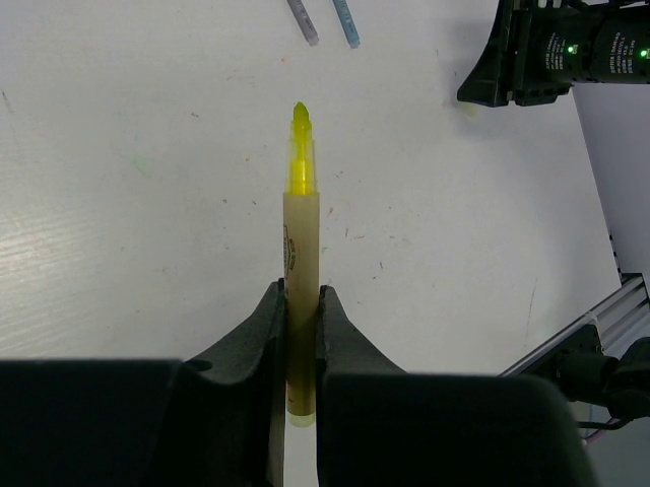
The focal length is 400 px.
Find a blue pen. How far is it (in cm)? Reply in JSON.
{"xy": [350, 36], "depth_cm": 41.3}
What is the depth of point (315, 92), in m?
0.39
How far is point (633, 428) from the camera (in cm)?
63.0
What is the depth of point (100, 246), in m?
0.29
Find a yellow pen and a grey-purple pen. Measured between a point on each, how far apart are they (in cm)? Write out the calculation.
Yellow pen: at (301, 195), depth ~ 11.3 cm
Grey-purple pen: at (310, 36), depth ~ 38.9 cm
Offset across the image ~ 19.3 cm
Depth offset = 38.9 - 11.3 = 27.6 cm
Distance = sqrt(offset across the image**2 + depth offset**2) = sqrt(19.3**2 + 27.6**2) = 33.7 cm
